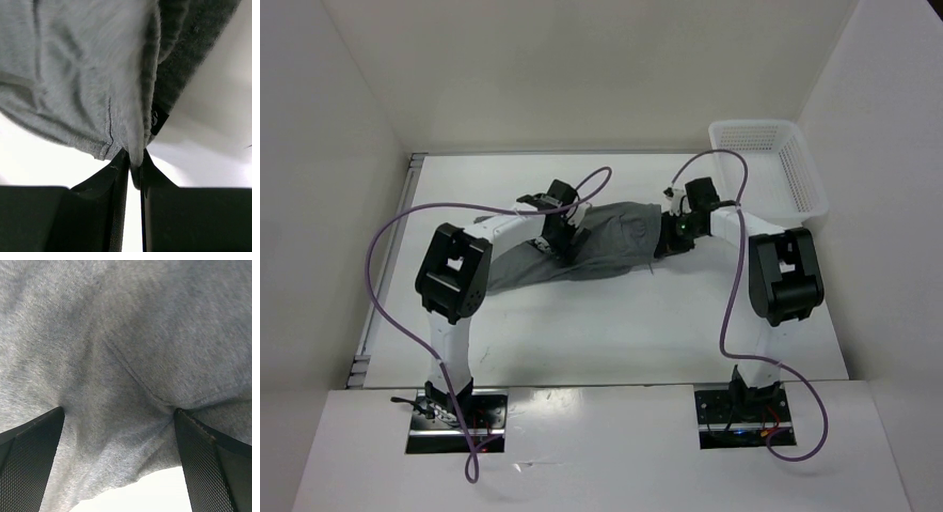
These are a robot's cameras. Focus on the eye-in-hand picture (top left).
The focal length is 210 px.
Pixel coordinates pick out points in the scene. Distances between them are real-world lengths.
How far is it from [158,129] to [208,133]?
0.115 feet

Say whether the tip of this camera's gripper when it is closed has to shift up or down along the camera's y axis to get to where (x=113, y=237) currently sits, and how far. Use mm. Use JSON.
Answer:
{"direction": "down", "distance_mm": 19}

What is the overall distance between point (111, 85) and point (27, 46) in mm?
94

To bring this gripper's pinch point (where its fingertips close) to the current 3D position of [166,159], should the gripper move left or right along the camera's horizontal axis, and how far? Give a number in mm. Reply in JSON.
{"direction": "right", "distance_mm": 29}

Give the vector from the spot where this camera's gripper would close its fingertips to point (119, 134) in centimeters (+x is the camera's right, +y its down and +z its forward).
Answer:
(-0.9, -1.3, 0.6)

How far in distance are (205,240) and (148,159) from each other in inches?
3.39

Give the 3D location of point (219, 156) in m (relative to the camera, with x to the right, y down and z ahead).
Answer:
(0.067, 0.022, 0.144)

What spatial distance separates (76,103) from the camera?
0.600 ft

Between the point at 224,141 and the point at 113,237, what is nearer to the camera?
the point at 113,237

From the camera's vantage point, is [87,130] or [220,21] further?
[87,130]

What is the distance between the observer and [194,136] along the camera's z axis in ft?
0.487

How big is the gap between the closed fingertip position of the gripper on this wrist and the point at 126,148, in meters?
0.013

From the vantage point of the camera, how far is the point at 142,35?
0.124 m

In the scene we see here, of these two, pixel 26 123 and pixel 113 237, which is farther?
pixel 26 123

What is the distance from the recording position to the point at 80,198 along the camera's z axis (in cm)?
4.2

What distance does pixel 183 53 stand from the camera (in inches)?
4.99

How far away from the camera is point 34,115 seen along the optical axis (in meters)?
0.218

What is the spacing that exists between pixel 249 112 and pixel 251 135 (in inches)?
0.63

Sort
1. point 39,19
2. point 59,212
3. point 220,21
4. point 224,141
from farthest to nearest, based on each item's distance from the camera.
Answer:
point 39,19
point 224,141
point 220,21
point 59,212

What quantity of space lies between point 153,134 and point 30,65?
0.134 meters

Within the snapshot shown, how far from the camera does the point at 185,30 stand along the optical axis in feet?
0.398

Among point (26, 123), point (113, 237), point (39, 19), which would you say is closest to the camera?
point (113, 237)

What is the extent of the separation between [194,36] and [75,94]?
0.106m

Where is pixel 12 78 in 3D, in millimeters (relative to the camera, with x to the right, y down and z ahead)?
(-116, -48, 219)

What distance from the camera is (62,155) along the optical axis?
0.247m

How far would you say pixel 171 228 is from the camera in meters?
0.031

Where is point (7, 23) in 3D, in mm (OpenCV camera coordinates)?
(-104, -91, 190)
